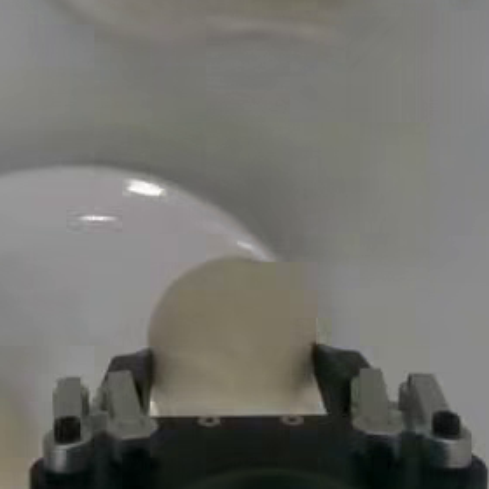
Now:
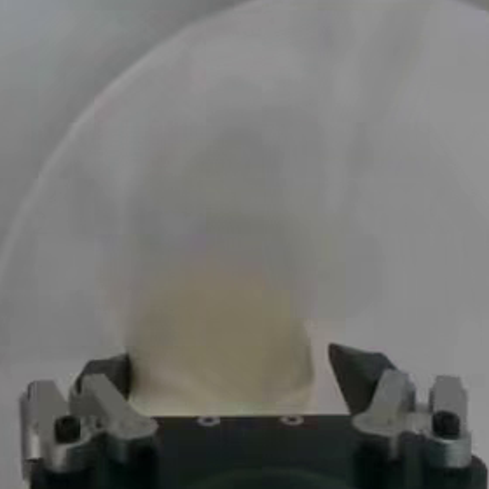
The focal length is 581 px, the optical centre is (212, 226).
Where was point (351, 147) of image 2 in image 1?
[74, 275]
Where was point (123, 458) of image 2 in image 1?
on the gripper
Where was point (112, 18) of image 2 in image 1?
out of view
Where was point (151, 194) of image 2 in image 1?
out of view
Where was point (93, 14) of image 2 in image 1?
out of view
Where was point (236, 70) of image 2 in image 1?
out of view
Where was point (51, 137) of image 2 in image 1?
out of view
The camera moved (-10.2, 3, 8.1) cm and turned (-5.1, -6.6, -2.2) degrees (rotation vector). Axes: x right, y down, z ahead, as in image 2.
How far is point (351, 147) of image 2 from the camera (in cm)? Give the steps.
Same point in image 1: (74, 275)
Lens distortion: small
With the camera's turn undone = (74, 275) rotated by (5.1, 6.6, 2.2) degrees = (143, 219)
Disparity in x = 143 - 351 = -208 px
Pixels from centre = 143 - 212 = -69 px
Depth = (focal length * move right - pixels from centre * move ahead) / disparity = (581 * (-10.2) - (-69) * 8.1) / (-208) = (-5926.2 - (-558.9)) / (-208) = -5367.3 / (-208) = 25.8 cm
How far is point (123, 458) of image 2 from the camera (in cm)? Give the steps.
Same point in image 1: it moves with the camera, so can't triangulate
Depth ≈ 14.9 cm
